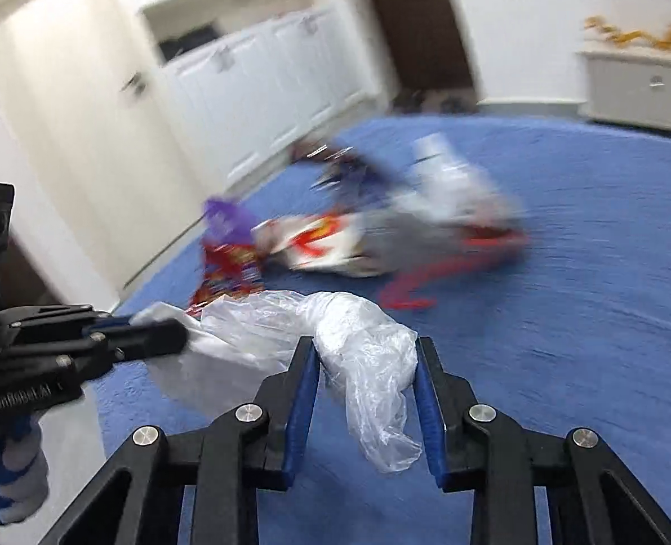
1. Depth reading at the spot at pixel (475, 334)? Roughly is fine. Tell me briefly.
Estimated at 18 cm.
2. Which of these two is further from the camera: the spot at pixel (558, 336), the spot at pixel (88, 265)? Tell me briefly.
the spot at pixel (88, 265)
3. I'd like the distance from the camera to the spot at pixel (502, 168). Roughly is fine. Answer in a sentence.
I'd estimate 30 cm.
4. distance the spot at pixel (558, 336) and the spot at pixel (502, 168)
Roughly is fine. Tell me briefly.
About 20 cm, straight-line.
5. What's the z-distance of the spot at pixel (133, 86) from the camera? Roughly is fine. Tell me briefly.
Roughly 152 cm from the viewpoint.
